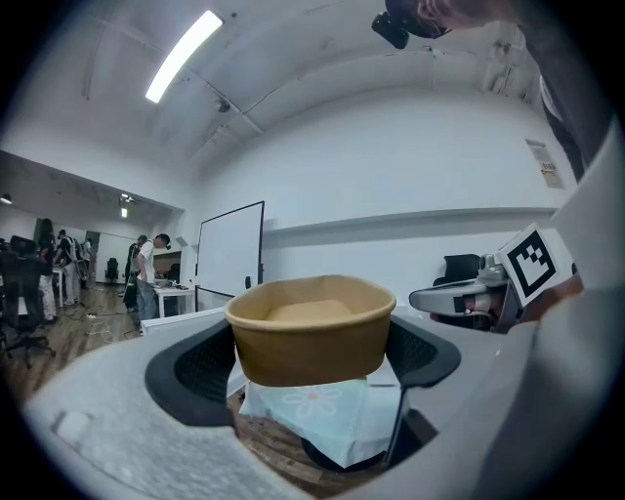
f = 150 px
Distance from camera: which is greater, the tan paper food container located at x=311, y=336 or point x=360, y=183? Point x=360, y=183
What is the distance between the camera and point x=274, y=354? 57 mm
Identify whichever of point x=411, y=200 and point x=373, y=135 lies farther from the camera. Point x=373, y=135
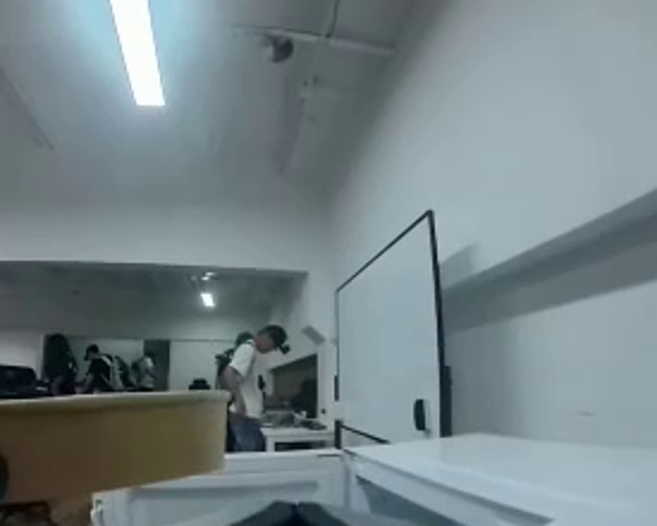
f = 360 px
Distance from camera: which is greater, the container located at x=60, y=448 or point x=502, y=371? Point x=502, y=371
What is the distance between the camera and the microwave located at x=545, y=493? 240 mm
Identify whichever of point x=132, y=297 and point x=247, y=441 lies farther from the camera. Point x=132, y=297
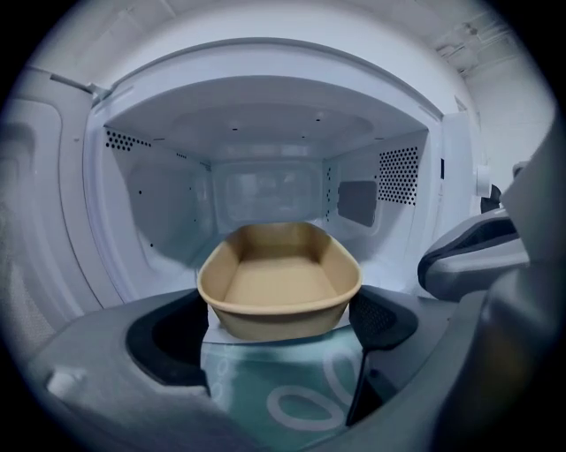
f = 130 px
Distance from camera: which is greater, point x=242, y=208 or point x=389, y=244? Point x=242, y=208
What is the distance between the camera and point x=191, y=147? 160 mm
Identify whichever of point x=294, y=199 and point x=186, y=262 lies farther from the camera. Point x=294, y=199
